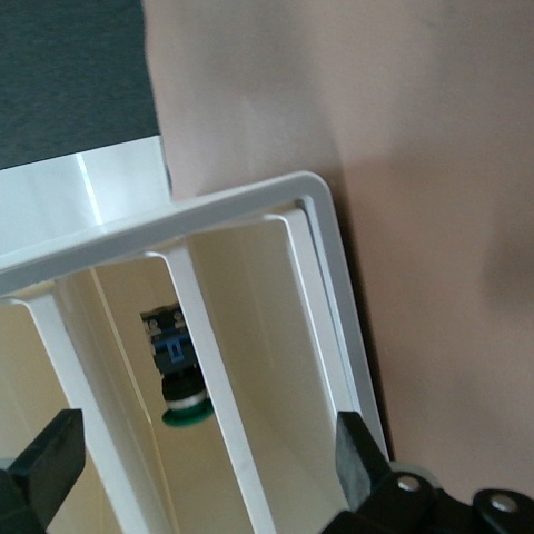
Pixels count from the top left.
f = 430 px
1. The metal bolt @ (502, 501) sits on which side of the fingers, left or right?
right
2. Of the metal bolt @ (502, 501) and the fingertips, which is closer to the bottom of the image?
the metal bolt @ (502, 501)
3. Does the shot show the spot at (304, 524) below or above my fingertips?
below
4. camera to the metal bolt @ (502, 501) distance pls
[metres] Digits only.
0.095
